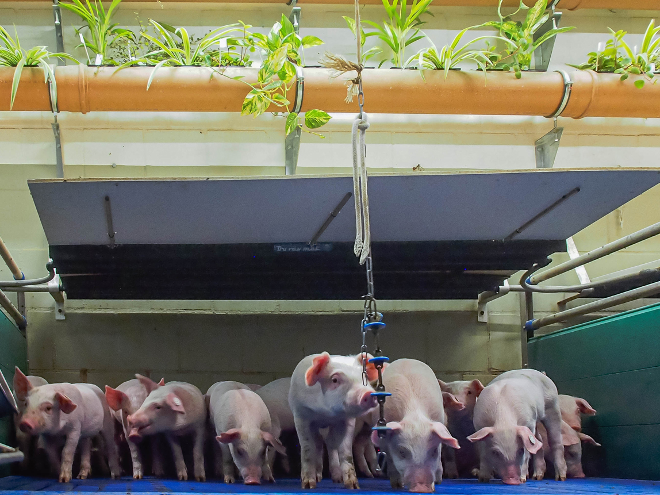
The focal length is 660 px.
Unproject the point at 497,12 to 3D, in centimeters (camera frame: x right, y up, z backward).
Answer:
(147, 206, -574)

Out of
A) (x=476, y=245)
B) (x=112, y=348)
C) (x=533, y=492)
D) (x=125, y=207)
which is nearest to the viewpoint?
(x=533, y=492)

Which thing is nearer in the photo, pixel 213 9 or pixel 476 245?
pixel 476 245

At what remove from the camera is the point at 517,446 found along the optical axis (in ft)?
10.9

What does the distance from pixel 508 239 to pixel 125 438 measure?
266 centimetres

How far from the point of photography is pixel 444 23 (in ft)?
18.9

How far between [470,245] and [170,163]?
8.33 feet

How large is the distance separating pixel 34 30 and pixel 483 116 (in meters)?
3.80

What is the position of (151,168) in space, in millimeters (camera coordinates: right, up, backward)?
(-1410, 627, -5211)

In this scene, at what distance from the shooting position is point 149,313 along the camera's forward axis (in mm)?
5046

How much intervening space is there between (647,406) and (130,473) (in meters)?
3.08

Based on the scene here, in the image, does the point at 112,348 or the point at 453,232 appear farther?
the point at 112,348

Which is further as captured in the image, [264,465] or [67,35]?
[67,35]

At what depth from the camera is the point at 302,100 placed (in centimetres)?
469

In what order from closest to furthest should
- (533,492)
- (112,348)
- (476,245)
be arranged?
(533,492)
(476,245)
(112,348)

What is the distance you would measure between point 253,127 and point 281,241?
181 cm

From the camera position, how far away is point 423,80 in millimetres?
4799

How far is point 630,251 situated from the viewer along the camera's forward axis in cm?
537

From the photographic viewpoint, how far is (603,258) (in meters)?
5.34

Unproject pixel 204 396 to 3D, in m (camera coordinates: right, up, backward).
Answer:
(-0.77, -0.92, -4.04)

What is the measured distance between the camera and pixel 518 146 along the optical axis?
18.1 ft

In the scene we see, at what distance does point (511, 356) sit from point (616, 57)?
2.56m

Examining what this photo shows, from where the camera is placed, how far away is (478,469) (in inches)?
152
